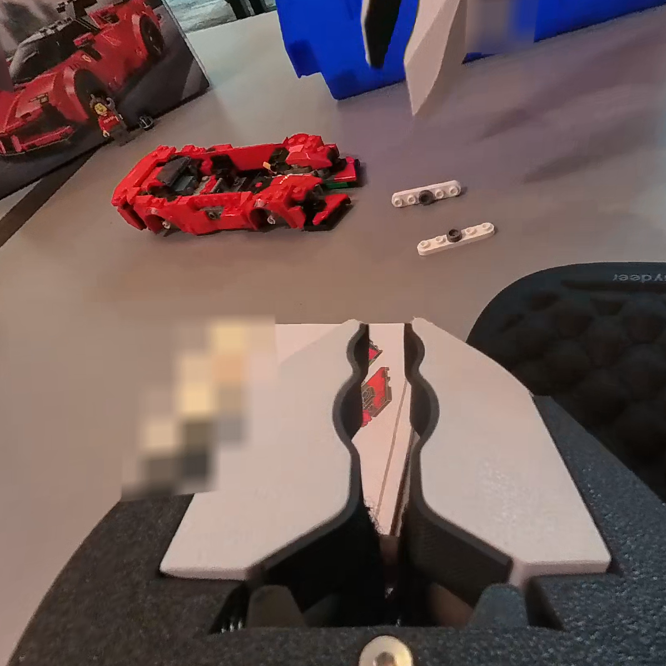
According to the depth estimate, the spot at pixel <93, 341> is 11.6 inches from the camera.
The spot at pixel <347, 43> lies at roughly 13.4 inches from the camera.
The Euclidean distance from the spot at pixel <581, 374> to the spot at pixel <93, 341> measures 10.8 inches.
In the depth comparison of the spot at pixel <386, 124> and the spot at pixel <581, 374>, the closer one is the spot at pixel <581, 374>.
